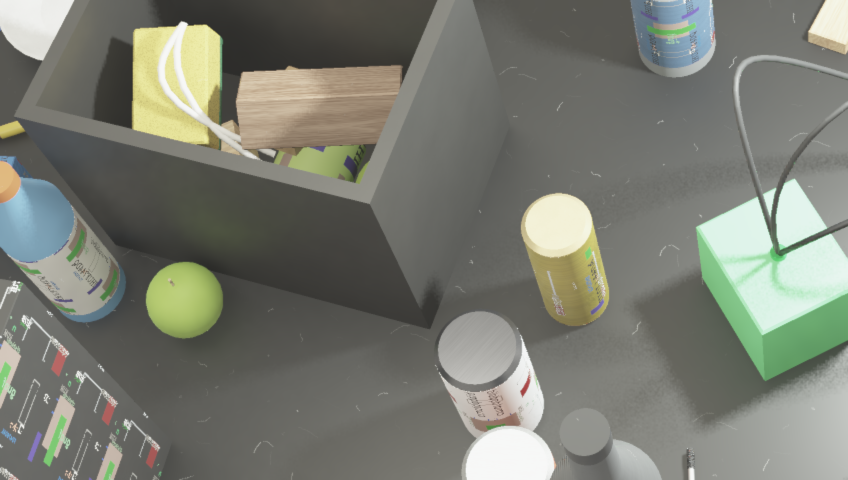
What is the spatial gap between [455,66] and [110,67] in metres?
0.29

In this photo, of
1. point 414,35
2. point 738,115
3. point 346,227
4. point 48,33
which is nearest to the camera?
point 738,115

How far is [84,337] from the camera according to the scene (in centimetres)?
146.0

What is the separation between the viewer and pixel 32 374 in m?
1.16

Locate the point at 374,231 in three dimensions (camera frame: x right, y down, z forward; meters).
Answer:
(-0.036, -0.006, 1.250)

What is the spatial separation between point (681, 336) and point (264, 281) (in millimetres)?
352

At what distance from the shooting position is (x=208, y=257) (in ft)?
4.71

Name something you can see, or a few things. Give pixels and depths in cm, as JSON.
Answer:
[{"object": "bolt", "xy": [690, 464], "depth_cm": 129.5}]

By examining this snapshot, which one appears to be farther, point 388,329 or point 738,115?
point 388,329

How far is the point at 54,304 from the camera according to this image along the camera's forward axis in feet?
4.76

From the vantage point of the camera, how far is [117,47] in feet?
4.58

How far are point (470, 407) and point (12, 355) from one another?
0.34 meters

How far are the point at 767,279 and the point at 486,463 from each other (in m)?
0.25

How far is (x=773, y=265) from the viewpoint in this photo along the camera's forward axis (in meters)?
1.26

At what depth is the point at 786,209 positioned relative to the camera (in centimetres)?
128.1

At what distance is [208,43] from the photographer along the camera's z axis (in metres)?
1.36

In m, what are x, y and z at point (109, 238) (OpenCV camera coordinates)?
(-0.276, -0.001, 1.500)
